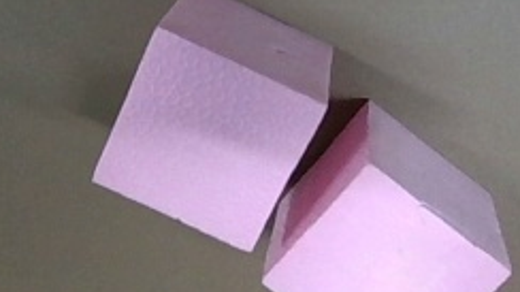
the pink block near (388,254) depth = 27.2 cm
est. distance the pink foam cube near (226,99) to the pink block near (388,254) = 7.5 cm
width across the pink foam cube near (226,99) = 5.8 cm
